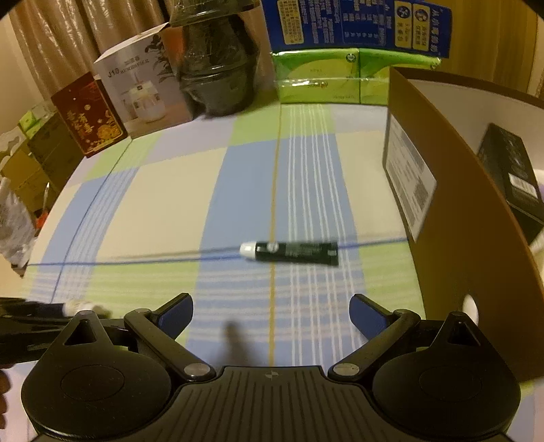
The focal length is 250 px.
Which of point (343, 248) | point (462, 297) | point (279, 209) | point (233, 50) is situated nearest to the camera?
point (462, 297)

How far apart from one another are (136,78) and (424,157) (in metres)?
0.42

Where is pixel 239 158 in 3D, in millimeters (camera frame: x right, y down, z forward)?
(-40, -99, 314)

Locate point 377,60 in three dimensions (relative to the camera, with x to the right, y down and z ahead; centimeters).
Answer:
(15.5, -25.5, 28.2)

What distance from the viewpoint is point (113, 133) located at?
1.339 feet

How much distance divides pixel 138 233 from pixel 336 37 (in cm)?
37.3

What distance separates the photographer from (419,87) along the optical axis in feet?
0.59

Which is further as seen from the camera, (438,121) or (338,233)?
(338,233)

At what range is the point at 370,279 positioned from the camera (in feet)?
0.63

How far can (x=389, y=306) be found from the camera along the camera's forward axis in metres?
0.18

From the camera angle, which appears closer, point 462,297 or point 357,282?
point 462,297

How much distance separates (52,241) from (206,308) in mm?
313

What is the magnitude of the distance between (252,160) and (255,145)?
0.109 ft

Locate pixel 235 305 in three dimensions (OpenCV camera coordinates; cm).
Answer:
(-2.8, 5.6, 20.1)

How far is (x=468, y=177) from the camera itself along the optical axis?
99mm

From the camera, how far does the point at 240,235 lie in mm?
241

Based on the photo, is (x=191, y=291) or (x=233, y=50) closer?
(x=191, y=291)

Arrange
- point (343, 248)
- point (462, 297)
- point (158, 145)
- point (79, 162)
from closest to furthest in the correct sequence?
point (462, 297)
point (343, 248)
point (158, 145)
point (79, 162)

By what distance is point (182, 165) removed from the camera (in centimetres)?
32.9

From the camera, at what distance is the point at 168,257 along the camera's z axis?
0.24 meters

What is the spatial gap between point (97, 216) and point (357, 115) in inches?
16.00

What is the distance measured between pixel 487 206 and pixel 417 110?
0.10 metres

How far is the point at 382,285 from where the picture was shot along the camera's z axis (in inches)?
7.41
